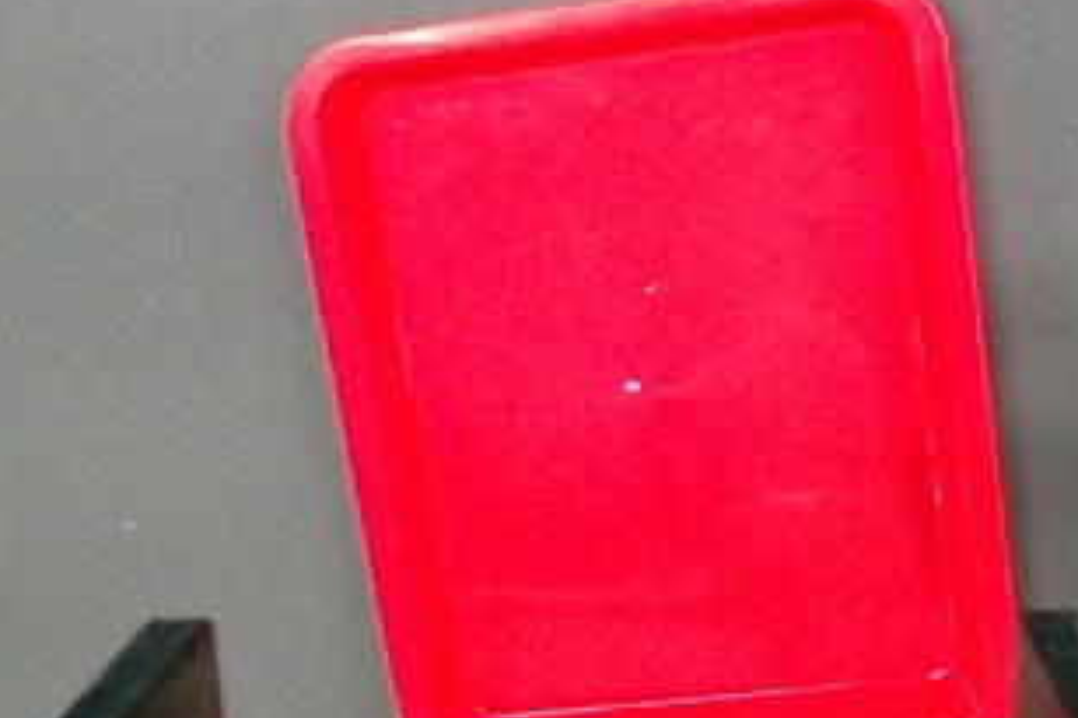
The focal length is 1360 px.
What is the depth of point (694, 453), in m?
0.58
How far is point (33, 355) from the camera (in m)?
0.60
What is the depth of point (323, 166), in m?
0.55
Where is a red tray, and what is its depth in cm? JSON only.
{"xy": [645, 369], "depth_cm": 57.6}
